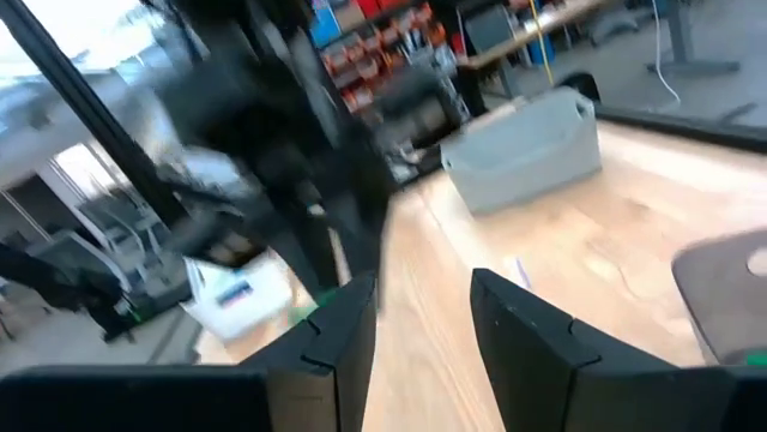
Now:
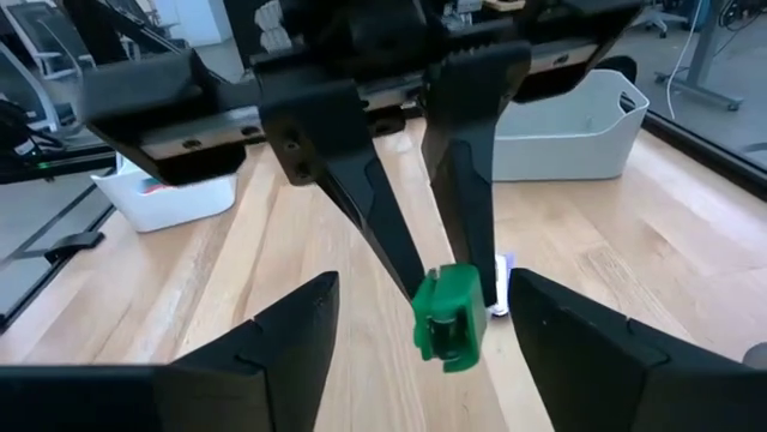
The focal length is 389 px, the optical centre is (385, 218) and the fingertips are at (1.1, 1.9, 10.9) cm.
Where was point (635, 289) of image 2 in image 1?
[632, 255]
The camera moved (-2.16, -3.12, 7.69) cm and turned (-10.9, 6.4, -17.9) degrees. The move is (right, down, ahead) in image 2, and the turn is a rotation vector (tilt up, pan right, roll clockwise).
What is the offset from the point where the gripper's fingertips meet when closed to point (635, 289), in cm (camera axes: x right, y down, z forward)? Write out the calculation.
Same point in image 1: (632, 255)
Lens distortion: small
Corrected for the turn = (632, 255) rotated by (10.9, -6.4, 17.9) degrees = (562, 244)
Parallax in x = 562 - 635 = -73 px
Pixels from centre = 562 - 385 = 177 px
Depth = (focal length × move right - pixels from centre × move ahead) / parallax = (389 × (-2.16) - 177 × 7.69) / (-73) = (-840.24 - 1361.13) / (-73) = -2201.37 / (-73) = 30.2 cm
Right of the camera ≈ 19.7 cm
Down from the camera ≈ 5.6 cm
Offset = (right, down, depth) - fingertips = (19.7, 5.6, 30.2) - (1.1, 1.9, 10.9) = (18.6, 3.7, 19.3) cm
Would the fingertips close on that exact spot? no
